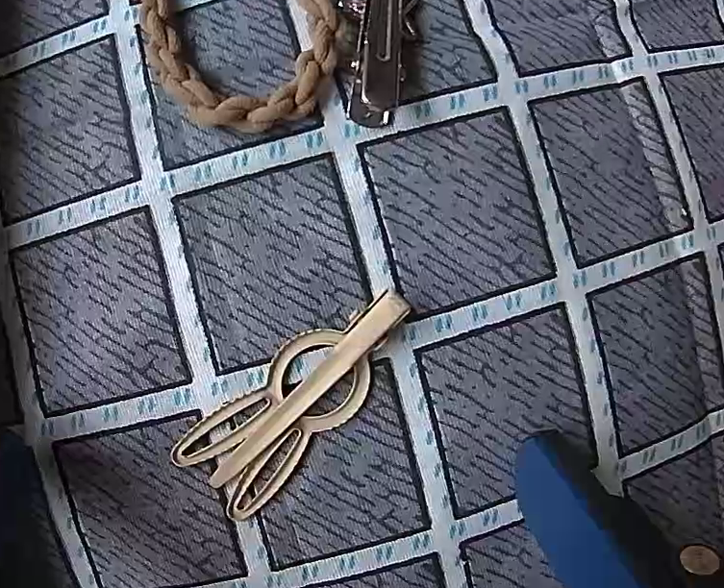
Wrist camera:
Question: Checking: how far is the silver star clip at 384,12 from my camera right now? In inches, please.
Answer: Approximately 5 inches

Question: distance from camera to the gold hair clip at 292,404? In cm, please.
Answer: Approximately 11 centimetres

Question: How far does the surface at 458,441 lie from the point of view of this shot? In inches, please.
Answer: Approximately 5 inches

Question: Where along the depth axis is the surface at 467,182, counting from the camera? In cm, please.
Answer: Approximately 12 centimetres

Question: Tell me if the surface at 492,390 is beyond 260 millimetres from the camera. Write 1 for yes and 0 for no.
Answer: 0

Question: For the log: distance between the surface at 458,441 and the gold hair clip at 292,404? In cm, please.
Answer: Approximately 3 centimetres

